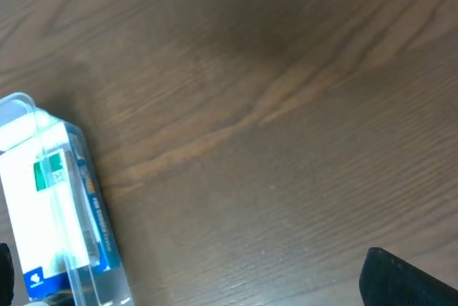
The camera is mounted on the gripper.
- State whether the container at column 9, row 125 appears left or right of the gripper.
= left
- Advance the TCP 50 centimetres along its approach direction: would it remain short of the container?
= no
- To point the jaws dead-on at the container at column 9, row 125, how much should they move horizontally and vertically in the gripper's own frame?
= 19.0 centimetres left, then 6.5 centimetres down
